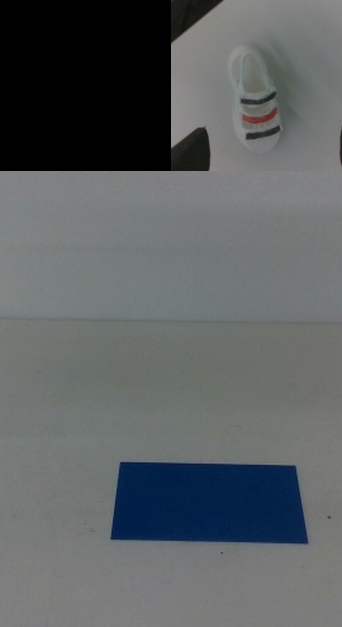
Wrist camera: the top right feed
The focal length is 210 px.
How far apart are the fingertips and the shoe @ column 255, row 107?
Roughly 5.4 inches.
